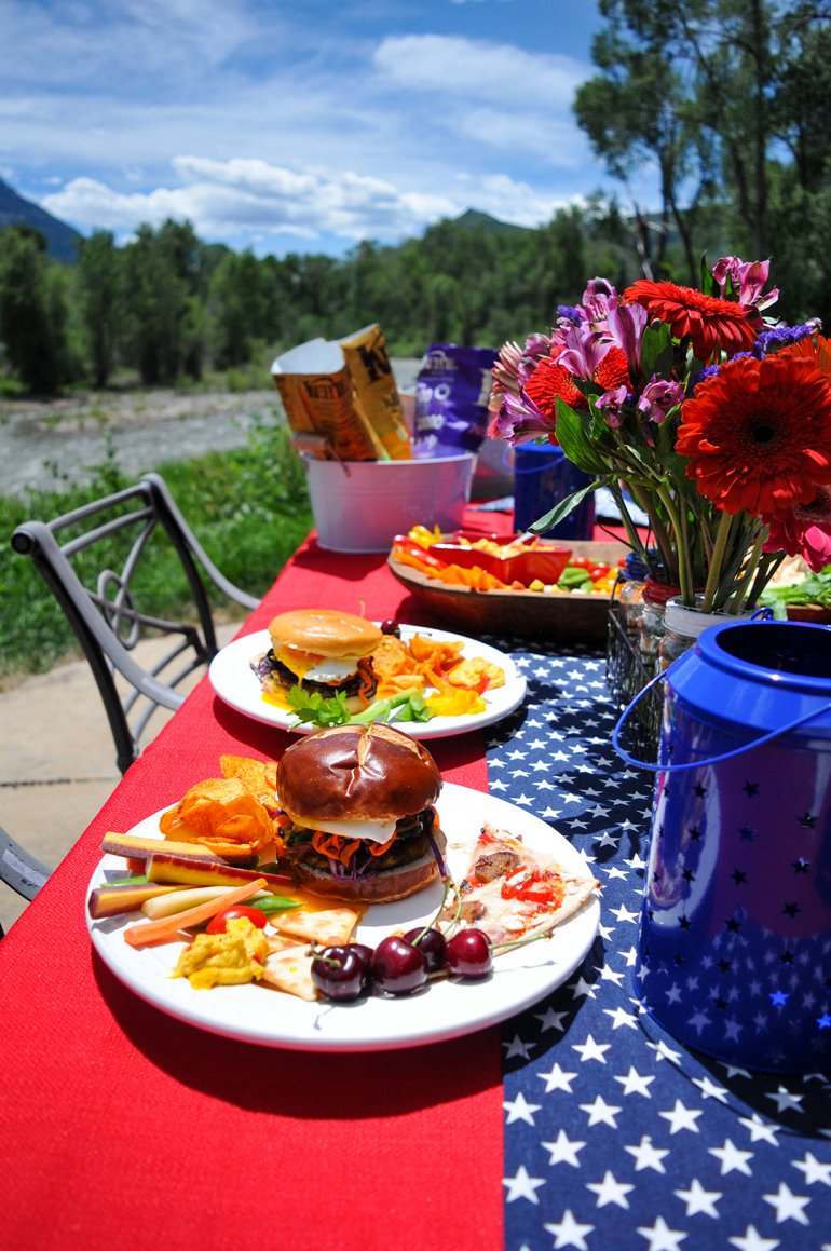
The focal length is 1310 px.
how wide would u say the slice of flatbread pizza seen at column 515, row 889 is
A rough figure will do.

Approximately 0.08 m.

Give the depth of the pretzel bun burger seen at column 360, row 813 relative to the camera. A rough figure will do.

Approximately 0.73 m.

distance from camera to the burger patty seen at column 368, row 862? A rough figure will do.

Approximately 0.75 m.

